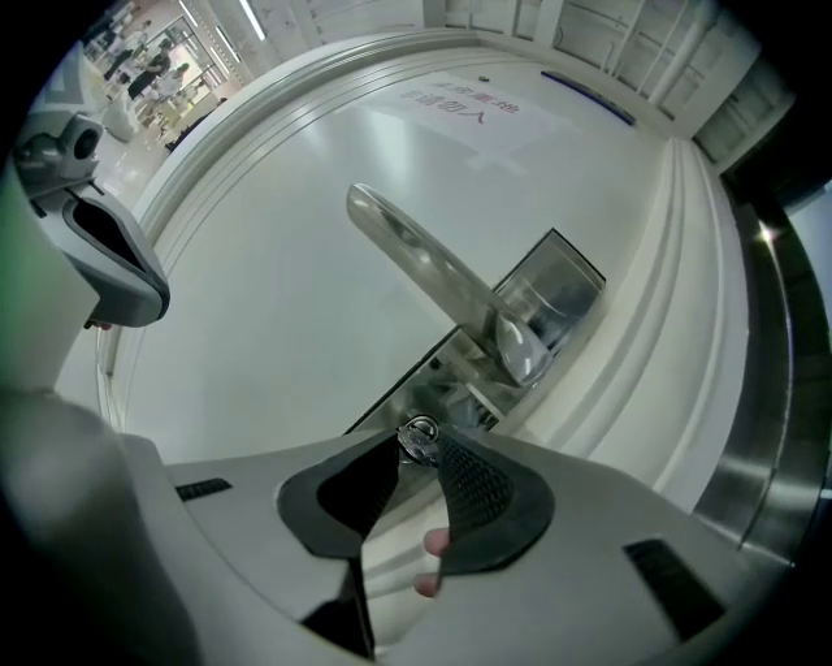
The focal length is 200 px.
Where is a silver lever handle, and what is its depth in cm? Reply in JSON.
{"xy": [466, 299], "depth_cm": 7.5}
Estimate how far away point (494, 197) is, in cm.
15.7
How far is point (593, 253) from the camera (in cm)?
13.9
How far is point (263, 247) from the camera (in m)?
0.17
